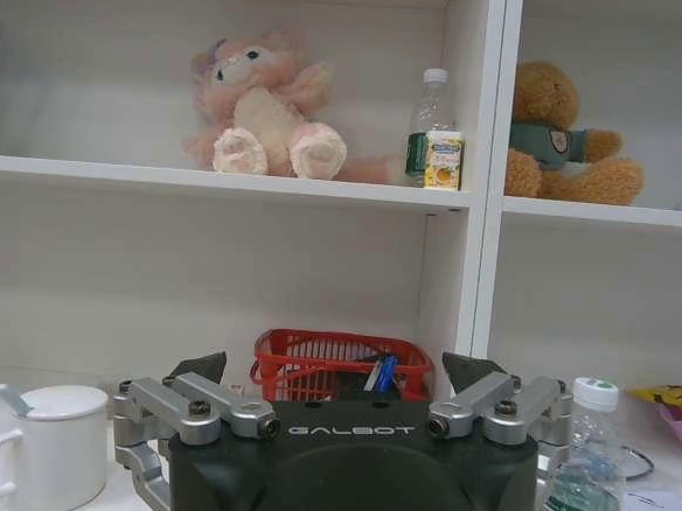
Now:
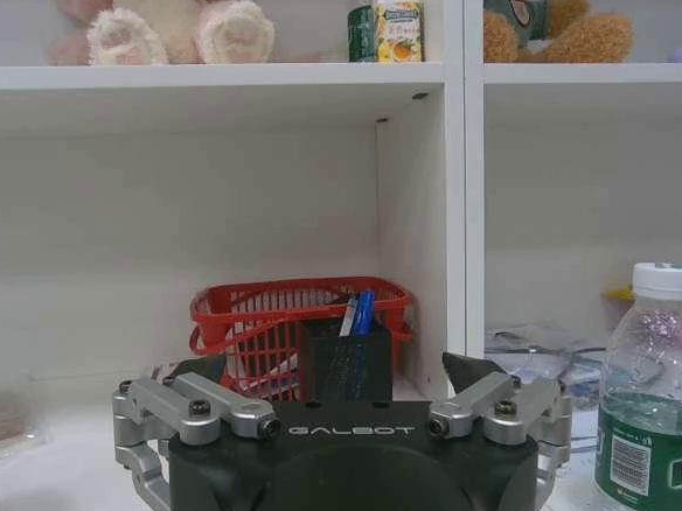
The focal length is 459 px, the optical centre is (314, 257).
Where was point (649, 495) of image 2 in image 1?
out of view
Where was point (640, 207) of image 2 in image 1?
[671, 315]
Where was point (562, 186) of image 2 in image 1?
[593, 286]
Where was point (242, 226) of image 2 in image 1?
[305, 284]
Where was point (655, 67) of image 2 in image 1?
[654, 212]
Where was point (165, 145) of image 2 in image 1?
[255, 212]
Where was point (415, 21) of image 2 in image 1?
[456, 154]
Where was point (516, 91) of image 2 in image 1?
[534, 216]
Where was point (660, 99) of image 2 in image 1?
[674, 231]
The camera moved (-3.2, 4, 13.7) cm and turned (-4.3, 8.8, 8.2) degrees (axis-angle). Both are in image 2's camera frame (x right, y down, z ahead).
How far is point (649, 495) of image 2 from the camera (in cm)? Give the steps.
Same point in image 1: out of view, so can't triangulate
Depth by eye: about 27.6 cm
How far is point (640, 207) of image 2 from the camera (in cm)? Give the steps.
Same point in image 1: (671, 315)
Lens distortion: small
With the camera's turn undone = (671, 315) rotated by (4.3, -8.8, -8.2) degrees = (570, 235)
Parallax in x = 570 - 640 = -70 px
Pixels from centre = 570 - 314 = 256 px
Depth = (focal length * move right - pixels from centre * move ahead) / parallax = (459 * (-3.2) - 256 * 13.7) / (-70) = (-1468.8 - 3507.2) / (-70) = -4976 / (-70) = 71.1 cm
